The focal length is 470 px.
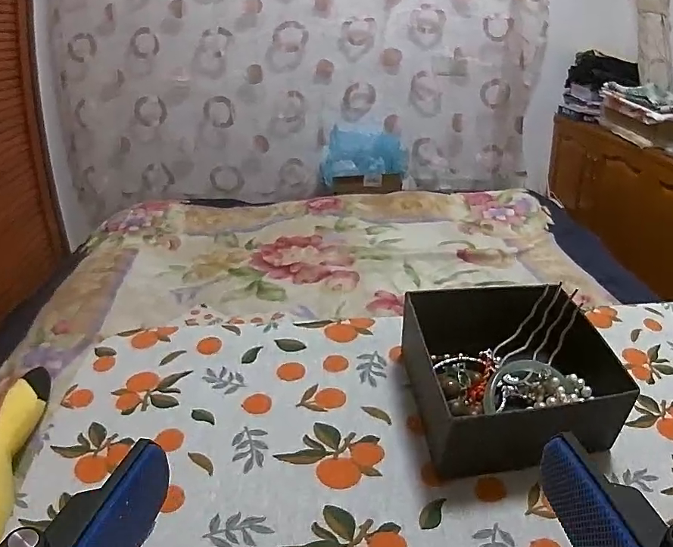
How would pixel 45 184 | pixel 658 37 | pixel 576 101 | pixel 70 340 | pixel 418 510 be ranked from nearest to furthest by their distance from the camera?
1. pixel 418 510
2. pixel 70 340
3. pixel 45 184
4. pixel 658 37
5. pixel 576 101

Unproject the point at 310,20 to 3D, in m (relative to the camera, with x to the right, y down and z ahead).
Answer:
(-0.127, -1.129, 1.851)

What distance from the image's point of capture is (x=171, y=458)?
0.27 metres

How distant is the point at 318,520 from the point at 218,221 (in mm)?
1240

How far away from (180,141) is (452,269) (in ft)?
4.90

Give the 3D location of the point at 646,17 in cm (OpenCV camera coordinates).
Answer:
(140.3, -123.4, 156.3)

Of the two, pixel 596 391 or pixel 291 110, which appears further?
pixel 291 110

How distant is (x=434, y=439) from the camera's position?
26.0 cm

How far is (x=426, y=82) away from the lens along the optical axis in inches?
79.30

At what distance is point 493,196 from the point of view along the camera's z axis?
1.51m

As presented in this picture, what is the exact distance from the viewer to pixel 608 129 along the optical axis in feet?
5.70

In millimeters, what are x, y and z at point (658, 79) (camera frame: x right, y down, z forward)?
(1457, -933, 1635)

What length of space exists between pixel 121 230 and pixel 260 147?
3.172 feet

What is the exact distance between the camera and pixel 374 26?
1891 mm

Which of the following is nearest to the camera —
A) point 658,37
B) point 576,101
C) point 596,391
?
point 596,391

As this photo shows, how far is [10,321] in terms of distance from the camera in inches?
32.07

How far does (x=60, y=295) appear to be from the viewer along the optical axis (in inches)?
35.94

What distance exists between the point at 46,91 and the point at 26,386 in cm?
179.7

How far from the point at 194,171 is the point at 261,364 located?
192.0cm

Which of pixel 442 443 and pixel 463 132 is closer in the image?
pixel 442 443

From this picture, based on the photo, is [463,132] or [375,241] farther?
[463,132]

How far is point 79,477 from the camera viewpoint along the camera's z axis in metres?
0.25

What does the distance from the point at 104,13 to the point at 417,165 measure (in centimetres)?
166.0
